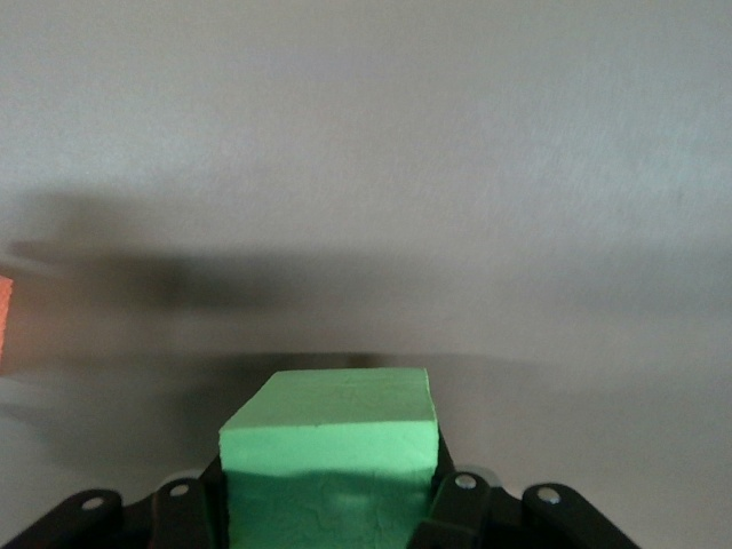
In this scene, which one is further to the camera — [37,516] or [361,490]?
[37,516]

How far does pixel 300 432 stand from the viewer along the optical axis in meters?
0.114

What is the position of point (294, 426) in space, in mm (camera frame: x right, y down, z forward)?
(-19, 39, 114)

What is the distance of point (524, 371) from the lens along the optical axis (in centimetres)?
20.7

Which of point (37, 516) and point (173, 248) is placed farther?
point (37, 516)

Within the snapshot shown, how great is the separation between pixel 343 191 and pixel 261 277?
0.058 meters

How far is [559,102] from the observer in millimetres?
191

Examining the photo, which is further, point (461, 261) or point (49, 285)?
point (49, 285)

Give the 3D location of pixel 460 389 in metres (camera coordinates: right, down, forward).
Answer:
(0.044, 0.054, 0.212)

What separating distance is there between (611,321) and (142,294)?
22.8 centimetres

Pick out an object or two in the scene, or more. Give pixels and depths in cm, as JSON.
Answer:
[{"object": "green block", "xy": [329, 440], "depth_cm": 11.3}]

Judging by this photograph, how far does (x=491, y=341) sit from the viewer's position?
20.8 centimetres

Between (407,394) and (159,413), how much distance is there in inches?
6.30

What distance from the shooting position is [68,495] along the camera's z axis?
24.6cm

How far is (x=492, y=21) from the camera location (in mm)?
191

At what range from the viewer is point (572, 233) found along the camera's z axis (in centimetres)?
19.7

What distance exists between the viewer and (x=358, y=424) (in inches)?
4.47

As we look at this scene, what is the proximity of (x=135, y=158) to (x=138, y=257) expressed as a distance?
50 mm
